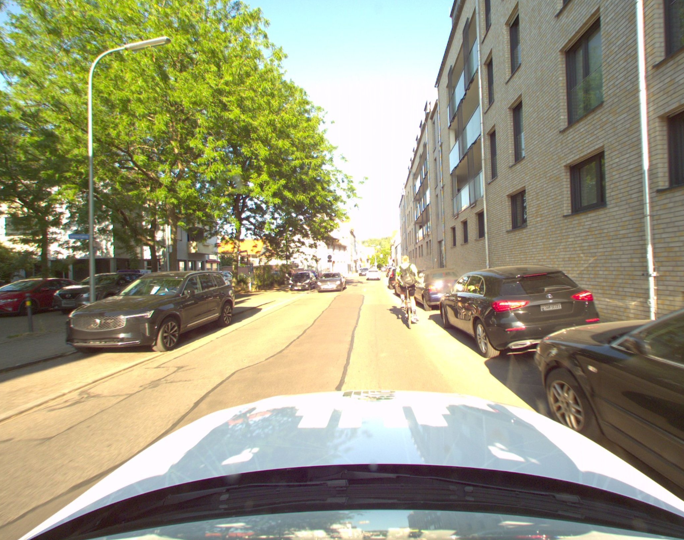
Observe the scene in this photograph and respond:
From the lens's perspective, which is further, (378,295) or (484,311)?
(378,295)

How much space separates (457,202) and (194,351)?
52.1 ft

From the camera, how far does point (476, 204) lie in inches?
567

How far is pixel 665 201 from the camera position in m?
5.06

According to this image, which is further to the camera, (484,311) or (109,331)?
(109,331)

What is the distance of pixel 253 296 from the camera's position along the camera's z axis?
2093 cm

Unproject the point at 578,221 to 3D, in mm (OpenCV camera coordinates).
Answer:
(5626, -1127, 7270)

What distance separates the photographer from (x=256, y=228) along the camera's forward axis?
27688 millimetres

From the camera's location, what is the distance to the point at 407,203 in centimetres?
4750

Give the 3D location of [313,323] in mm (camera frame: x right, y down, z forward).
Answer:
(-815, 1574, 9667)

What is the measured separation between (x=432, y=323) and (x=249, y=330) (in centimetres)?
513

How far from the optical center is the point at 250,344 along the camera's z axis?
293 inches

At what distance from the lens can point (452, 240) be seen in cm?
2012

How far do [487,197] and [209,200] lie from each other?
12149 millimetres

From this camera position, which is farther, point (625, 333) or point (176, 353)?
point (176, 353)

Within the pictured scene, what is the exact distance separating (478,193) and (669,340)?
13870mm

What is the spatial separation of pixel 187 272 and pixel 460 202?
14.4m

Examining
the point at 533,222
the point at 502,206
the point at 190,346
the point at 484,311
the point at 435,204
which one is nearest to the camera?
the point at 484,311

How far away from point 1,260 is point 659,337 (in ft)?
115

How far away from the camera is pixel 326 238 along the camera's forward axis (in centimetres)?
2648

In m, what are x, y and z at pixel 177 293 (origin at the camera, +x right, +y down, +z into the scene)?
(-4.78, 0.69, 9.83)

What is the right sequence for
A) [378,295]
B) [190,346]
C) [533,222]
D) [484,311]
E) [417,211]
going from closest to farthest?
[484,311] < [190,346] < [533,222] < [378,295] < [417,211]

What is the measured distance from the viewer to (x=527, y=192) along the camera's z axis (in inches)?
376
